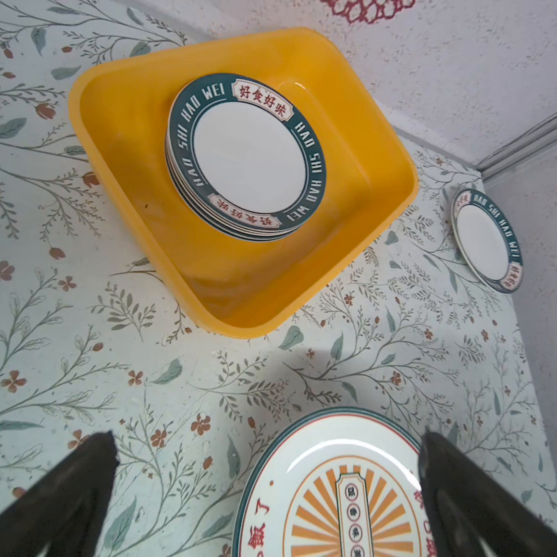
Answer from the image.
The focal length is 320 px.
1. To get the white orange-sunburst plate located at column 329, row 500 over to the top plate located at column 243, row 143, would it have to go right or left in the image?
Left.
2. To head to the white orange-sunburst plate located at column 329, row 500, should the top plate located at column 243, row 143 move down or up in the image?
Down.
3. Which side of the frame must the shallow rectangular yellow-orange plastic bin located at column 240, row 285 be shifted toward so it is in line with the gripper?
Right.
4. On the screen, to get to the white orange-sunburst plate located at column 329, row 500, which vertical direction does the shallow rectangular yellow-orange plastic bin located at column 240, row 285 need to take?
Down.
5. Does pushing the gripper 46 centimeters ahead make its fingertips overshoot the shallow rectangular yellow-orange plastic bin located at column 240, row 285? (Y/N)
Y.
